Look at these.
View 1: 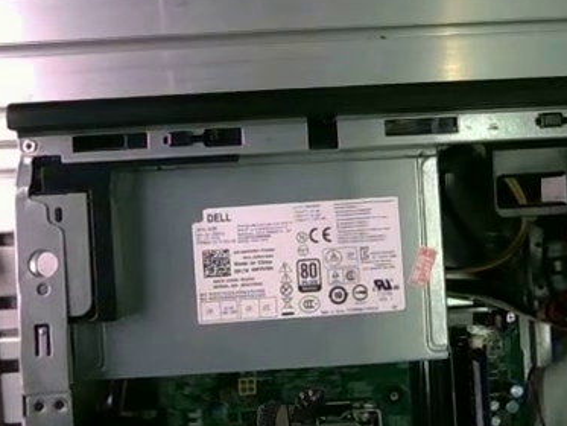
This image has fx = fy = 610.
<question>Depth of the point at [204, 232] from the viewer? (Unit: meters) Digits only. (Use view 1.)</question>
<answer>0.223</answer>
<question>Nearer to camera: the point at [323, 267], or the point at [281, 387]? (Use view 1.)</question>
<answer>point at [323, 267]</answer>
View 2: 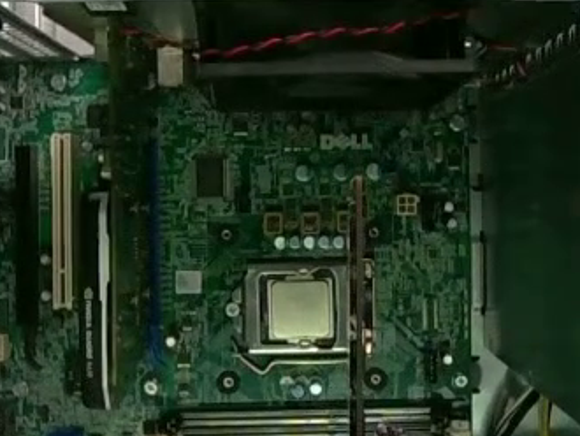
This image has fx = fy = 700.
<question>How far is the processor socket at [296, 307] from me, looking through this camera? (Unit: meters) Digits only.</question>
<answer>0.352</answer>
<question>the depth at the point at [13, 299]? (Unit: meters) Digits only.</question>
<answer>0.356</answer>
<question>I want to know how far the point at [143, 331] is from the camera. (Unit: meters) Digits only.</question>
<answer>0.331</answer>
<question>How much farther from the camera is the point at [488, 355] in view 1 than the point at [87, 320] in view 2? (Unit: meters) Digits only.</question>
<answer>0.085</answer>
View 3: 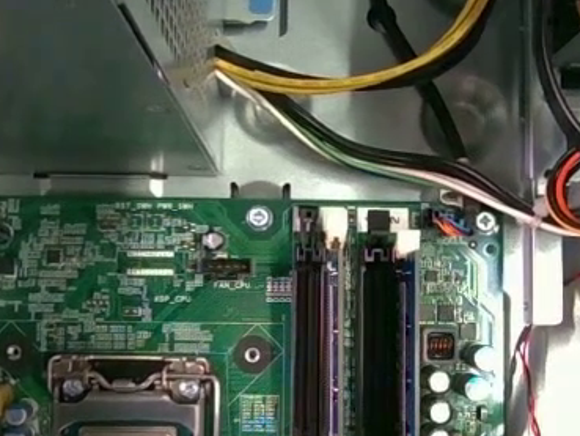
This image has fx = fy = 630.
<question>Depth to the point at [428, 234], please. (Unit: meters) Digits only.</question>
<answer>0.199</answer>
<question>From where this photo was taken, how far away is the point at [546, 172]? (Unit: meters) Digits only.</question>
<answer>0.208</answer>
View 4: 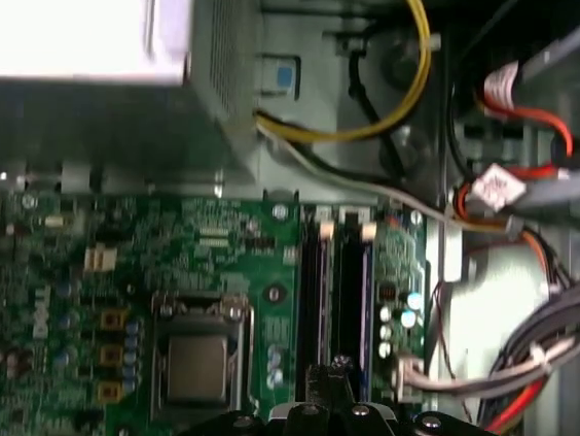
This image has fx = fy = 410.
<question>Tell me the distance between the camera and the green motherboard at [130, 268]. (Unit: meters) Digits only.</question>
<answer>0.216</answer>
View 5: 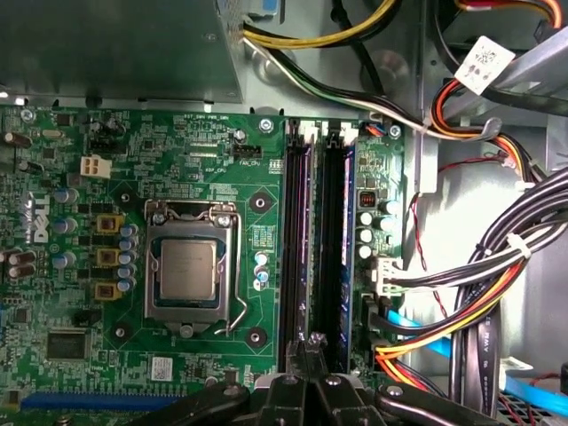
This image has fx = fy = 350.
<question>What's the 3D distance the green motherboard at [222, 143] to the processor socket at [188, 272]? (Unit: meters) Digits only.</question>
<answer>0.073</answer>
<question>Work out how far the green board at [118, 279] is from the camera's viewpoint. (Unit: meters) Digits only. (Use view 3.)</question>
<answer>0.198</answer>
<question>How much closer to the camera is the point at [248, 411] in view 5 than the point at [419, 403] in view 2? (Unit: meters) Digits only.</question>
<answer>0.260</answer>
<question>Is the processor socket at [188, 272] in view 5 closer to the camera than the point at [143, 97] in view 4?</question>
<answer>No</answer>
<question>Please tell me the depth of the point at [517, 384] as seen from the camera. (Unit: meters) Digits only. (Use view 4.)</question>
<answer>0.160</answer>
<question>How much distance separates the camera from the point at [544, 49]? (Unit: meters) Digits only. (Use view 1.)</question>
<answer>0.397</answer>
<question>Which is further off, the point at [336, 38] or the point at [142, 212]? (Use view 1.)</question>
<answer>point at [336, 38]</answer>
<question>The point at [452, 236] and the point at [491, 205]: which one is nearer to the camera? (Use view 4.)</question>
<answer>point at [491, 205]</answer>
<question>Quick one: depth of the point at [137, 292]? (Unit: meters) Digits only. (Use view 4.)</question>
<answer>0.215</answer>
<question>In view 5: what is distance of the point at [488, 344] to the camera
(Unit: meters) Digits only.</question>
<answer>0.145</answer>
